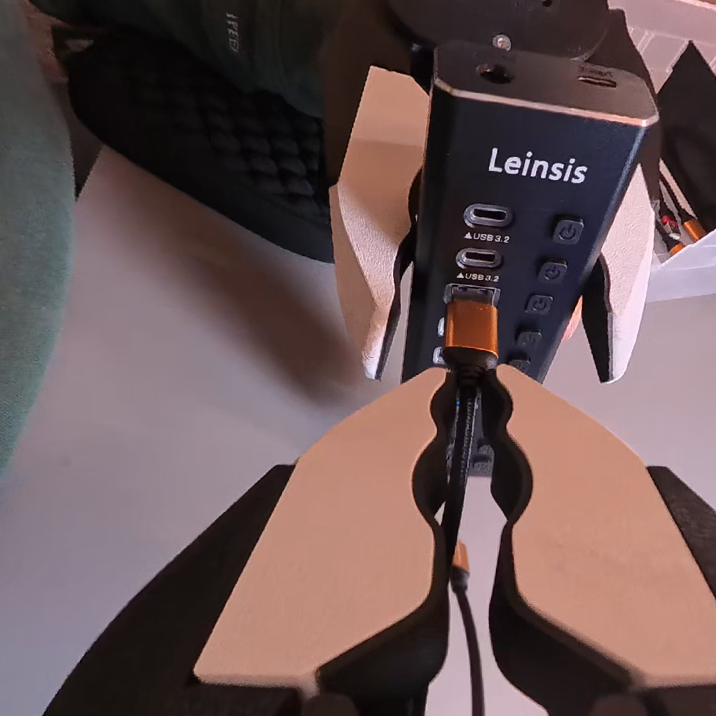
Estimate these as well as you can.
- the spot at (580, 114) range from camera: 0.116 meters
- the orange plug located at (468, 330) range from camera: 0.144 meters
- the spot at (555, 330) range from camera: 0.163 meters
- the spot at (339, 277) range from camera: 0.170 meters
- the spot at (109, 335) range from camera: 0.286 meters
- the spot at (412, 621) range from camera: 0.067 meters
